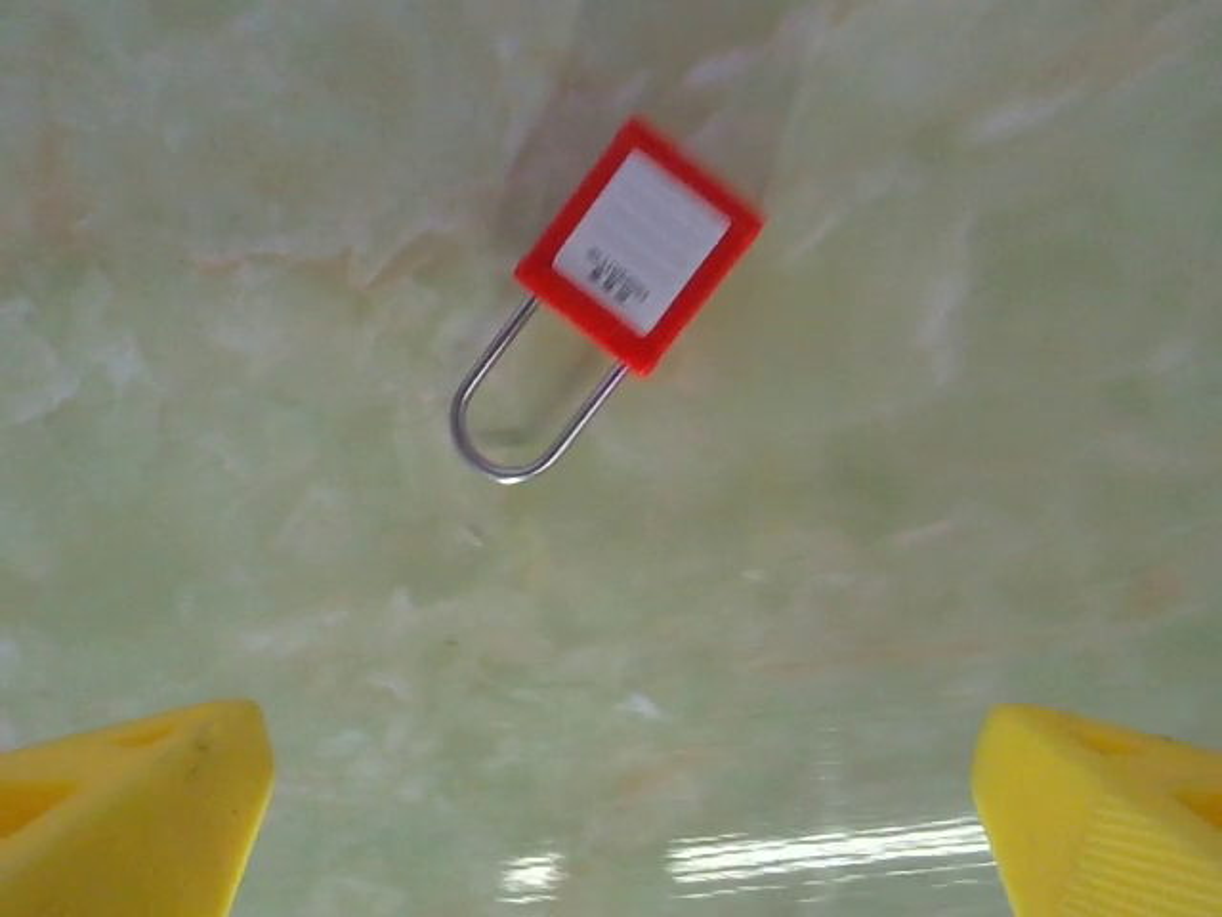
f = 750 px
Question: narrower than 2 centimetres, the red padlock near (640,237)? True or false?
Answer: false

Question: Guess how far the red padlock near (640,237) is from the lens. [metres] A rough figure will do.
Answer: 0.17

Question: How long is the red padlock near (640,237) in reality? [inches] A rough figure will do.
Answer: 4

